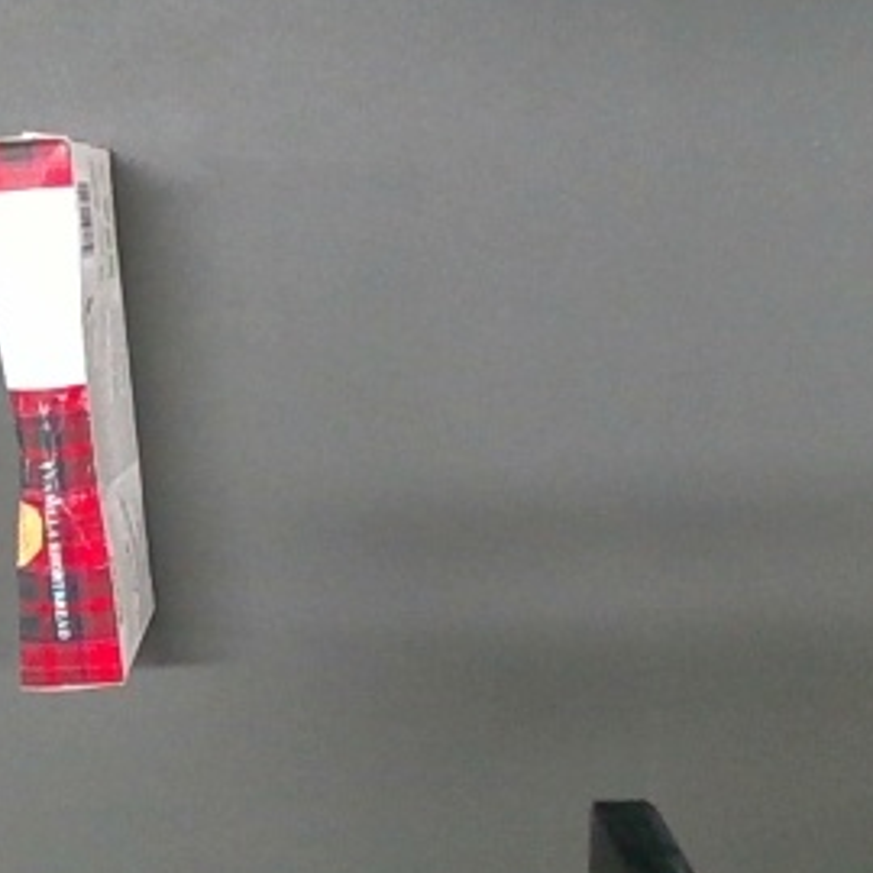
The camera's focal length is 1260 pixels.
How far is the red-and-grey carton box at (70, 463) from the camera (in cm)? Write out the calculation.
Physical span ≈ 21.0 cm
Opposite edges: (33, 133), (95, 685)
Apparent span = √((95 - 33)² + (685 - 133)²) = 555 px
Depth = focal length · physical span / apparent span = 1260 · 21.0 / 555 = 47.7 cm
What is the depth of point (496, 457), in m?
0.55
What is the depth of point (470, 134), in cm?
52.2
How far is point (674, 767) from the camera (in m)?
0.58
